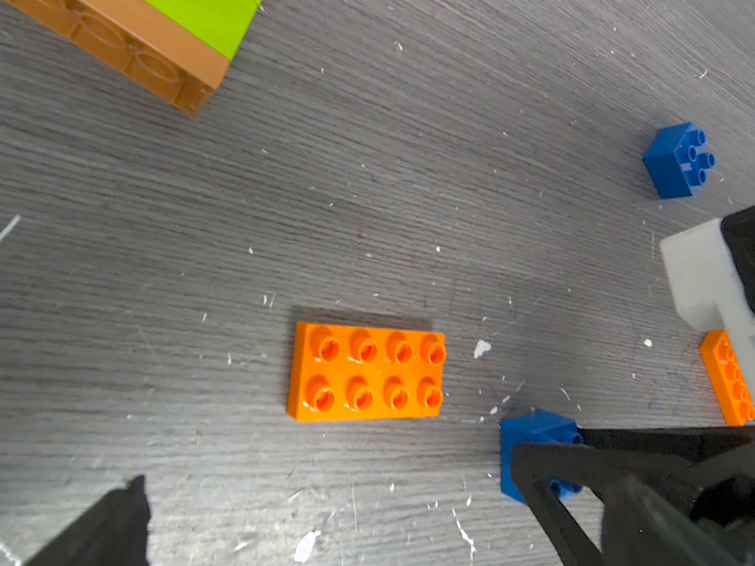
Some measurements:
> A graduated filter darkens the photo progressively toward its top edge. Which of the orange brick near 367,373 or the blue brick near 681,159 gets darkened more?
The blue brick
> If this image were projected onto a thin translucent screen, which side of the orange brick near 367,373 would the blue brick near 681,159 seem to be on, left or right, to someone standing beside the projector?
Right
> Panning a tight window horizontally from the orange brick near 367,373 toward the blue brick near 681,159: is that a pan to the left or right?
Right
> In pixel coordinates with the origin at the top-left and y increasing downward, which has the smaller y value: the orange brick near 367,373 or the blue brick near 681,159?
The blue brick
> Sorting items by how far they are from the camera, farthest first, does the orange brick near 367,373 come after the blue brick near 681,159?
Yes
